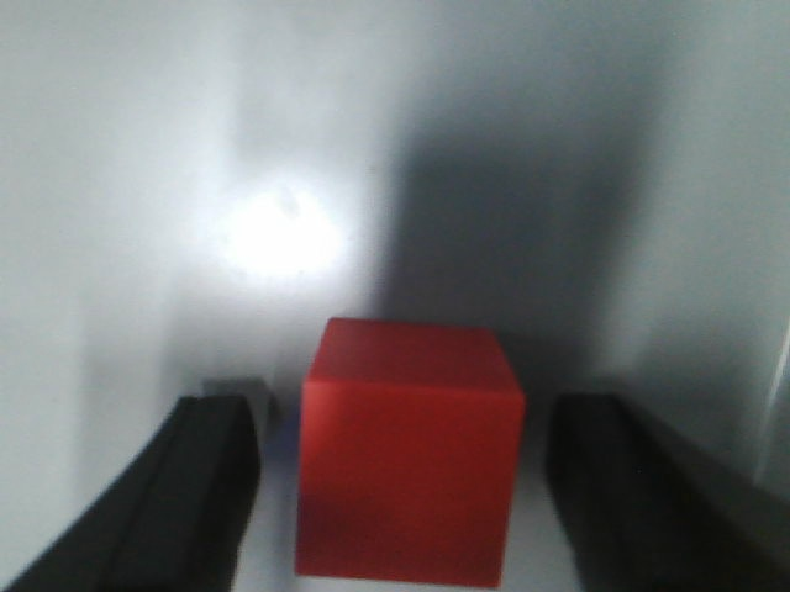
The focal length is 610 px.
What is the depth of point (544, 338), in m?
0.123
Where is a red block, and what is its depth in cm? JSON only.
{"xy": [412, 407], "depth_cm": 9.2}
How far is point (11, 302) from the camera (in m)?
0.122
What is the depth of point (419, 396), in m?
0.091
